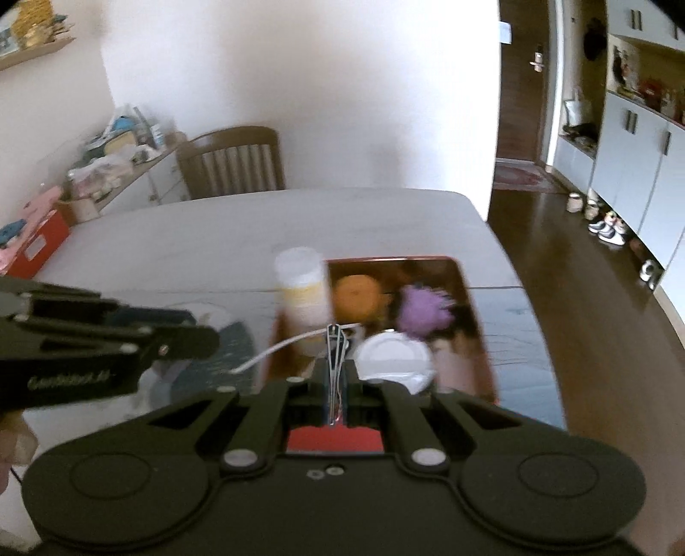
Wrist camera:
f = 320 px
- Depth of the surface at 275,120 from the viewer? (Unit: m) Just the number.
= 1.088
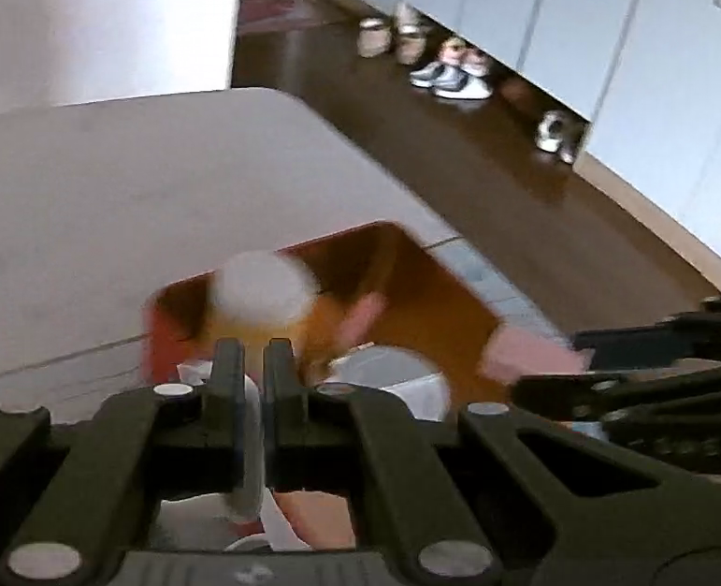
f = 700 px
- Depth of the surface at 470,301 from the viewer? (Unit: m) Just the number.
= 0.428
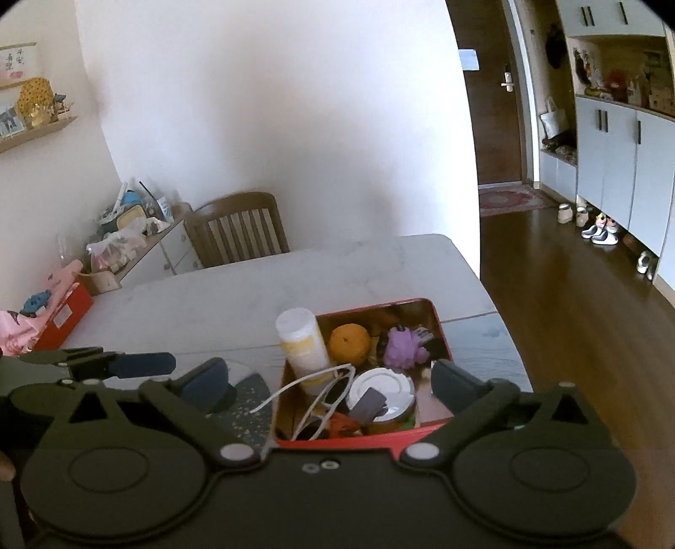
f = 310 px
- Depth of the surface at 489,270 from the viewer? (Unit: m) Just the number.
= 1.677
